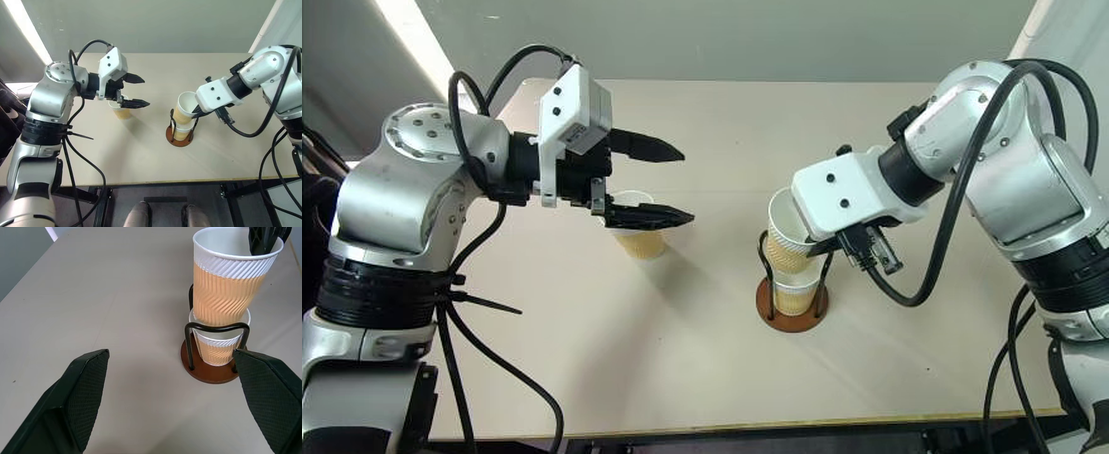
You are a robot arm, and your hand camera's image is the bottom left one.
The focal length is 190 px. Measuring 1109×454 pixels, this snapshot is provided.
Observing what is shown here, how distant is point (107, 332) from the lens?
379 mm

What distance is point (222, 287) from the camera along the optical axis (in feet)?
0.550

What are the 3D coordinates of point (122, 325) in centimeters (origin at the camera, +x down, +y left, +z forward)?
(-3.2, 5.8, 37.9)

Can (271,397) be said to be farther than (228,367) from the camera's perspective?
No

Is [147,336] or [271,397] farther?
[147,336]

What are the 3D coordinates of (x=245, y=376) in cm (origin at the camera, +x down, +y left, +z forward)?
(1.7, -4.7, 9.2)

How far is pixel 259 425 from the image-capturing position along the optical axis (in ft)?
0.262

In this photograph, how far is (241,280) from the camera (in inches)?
6.18

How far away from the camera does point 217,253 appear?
14.7cm

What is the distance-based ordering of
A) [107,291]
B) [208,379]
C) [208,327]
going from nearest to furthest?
[208,327]
[208,379]
[107,291]

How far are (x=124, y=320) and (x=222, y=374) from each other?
8.48 inches

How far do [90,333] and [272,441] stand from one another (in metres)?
0.366

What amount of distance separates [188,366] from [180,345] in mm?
48

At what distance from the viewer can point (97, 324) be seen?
399mm

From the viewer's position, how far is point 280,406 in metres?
0.066

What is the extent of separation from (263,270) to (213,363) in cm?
15.2

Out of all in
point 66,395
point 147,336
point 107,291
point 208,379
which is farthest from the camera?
point 107,291

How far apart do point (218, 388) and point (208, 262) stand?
0.183m

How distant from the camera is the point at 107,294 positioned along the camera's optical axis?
44.6 centimetres

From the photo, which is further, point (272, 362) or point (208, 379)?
point (208, 379)

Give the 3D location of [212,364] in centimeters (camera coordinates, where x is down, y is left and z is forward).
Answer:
(3.5, -9.2, 27.9)

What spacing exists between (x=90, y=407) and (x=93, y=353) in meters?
0.028

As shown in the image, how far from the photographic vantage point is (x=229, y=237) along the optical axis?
18.5cm
